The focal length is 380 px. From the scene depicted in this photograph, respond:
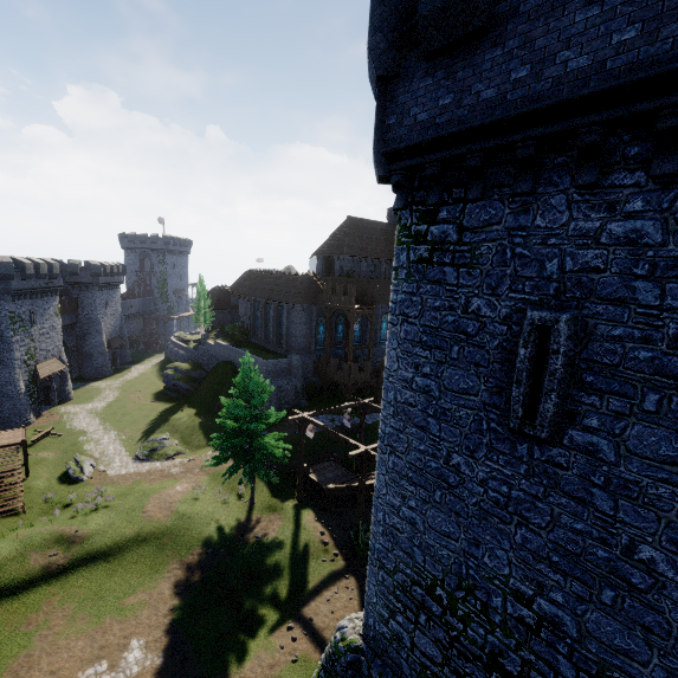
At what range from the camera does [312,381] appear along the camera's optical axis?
44.4 meters

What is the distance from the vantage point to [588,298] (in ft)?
21.9

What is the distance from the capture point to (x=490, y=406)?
8105 millimetres

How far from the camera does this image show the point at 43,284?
41.4 m

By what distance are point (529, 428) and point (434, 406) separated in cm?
230

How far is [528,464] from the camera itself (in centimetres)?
758

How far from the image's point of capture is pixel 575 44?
6194mm

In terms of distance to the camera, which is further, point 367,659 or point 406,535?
point 367,659

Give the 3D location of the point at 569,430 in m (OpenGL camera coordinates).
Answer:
(4.17, -1.67, -6.99)

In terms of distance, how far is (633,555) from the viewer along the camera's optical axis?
6360mm

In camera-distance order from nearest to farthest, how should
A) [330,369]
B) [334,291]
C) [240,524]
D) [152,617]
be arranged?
[152,617] < [240,524] < [330,369] < [334,291]

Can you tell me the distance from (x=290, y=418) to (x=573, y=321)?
20.6 metres

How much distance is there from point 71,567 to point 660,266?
28356 millimetres

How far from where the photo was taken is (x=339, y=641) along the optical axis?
39.0ft

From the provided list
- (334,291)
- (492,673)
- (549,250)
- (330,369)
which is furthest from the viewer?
(334,291)

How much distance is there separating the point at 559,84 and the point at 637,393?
16.9 ft

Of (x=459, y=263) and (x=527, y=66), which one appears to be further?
(x=459, y=263)

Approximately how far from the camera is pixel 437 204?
8598 millimetres

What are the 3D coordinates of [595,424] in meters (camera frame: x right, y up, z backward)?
(4.42, -1.48, -6.67)

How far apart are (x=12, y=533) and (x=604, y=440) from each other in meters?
31.3

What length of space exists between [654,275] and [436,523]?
693 centimetres

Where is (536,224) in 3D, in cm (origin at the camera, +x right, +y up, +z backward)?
(364, 211, -723)

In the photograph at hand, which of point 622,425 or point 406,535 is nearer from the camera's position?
point 622,425
